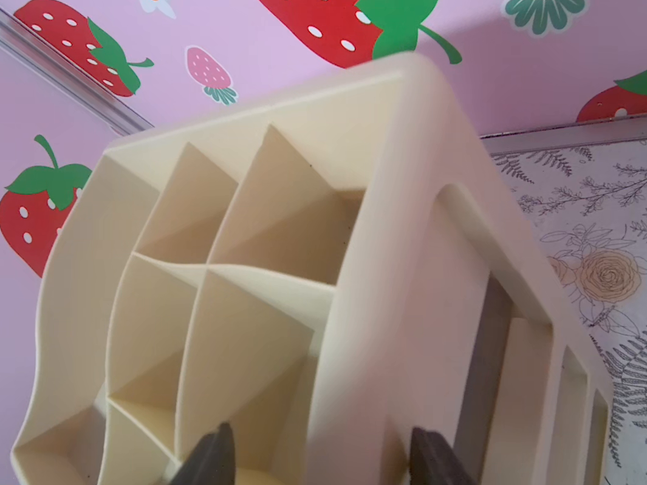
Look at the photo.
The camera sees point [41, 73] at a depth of 61.6 centimetres.
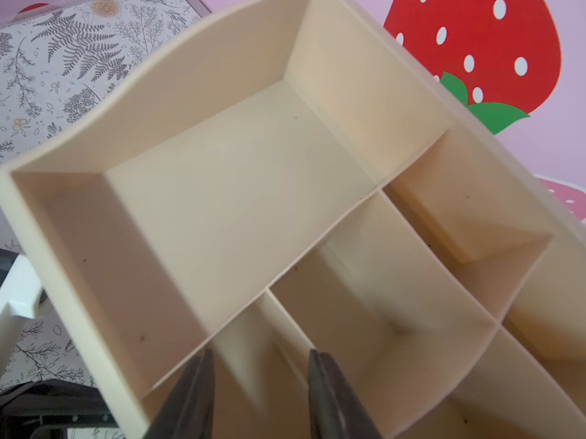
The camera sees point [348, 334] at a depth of 15.2 centimetres.
